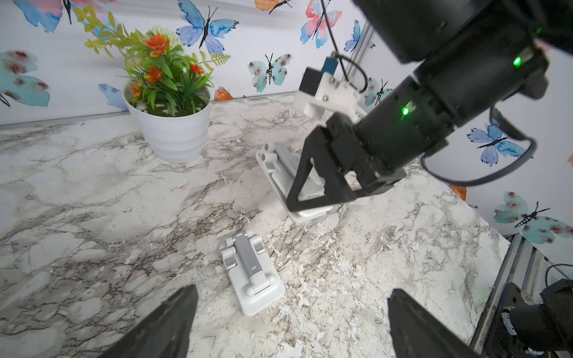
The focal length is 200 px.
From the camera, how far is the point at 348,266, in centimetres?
Somewhere near 36.9cm.

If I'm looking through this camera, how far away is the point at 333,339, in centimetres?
29.6cm or so.

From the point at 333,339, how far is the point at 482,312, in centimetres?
That's roughly 32.8cm.

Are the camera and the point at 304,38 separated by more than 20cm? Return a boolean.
True

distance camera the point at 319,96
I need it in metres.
That's 0.207m.

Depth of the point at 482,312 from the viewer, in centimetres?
Close to 39.1cm.

